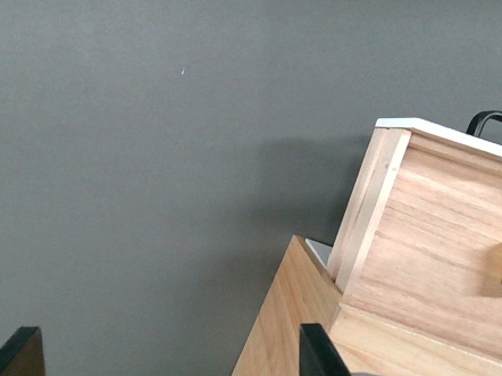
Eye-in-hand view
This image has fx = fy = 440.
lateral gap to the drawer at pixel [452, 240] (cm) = right 27
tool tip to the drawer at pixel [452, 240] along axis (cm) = 28
